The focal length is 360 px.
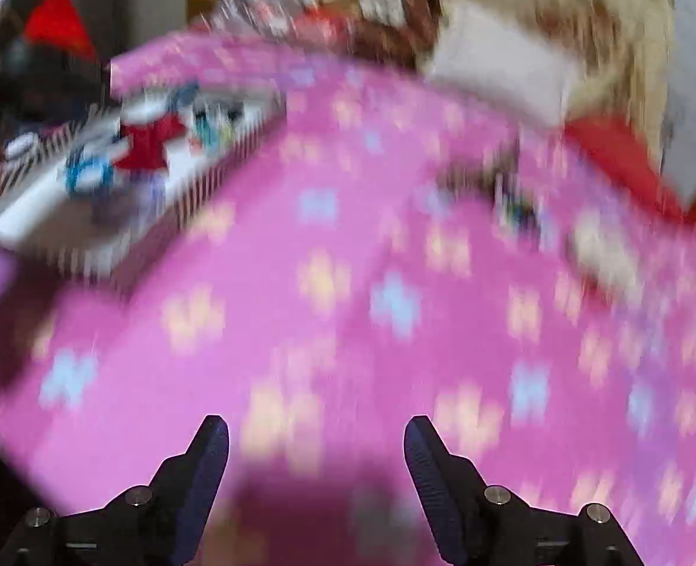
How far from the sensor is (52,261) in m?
0.190

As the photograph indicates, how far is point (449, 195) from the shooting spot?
0.375 meters

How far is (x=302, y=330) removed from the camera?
224 mm

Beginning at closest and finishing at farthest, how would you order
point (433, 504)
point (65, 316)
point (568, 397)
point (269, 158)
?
point (433, 504) < point (65, 316) < point (568, 397) < point (269, 158)

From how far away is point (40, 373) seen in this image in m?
0.161

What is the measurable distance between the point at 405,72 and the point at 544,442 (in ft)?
3.247

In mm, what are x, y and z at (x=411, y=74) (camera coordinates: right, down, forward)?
(190, -595, 901)

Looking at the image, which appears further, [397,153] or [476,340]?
[397,153]

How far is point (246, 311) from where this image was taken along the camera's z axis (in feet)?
0.737

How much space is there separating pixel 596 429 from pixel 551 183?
0.406 meters

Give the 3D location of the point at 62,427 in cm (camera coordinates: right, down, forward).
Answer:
(-15.9, 7.6, 14.5)

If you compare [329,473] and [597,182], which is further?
[597,182]

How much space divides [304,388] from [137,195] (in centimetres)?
23.4

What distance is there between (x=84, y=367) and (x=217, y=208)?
0.170 m

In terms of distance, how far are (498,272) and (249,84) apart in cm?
48.3

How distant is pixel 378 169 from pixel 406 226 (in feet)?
0.316

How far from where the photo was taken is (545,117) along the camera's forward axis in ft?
2.676

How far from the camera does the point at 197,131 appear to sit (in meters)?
0.362

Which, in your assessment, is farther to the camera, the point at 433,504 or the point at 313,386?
the point at 313,386

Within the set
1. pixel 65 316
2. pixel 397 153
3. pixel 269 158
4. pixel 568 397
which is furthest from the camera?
pixel 397 153

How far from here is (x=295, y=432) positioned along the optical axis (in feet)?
0.586

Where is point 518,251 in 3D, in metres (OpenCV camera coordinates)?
(0.170, -0.035, 0.336)

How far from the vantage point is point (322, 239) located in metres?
0.285
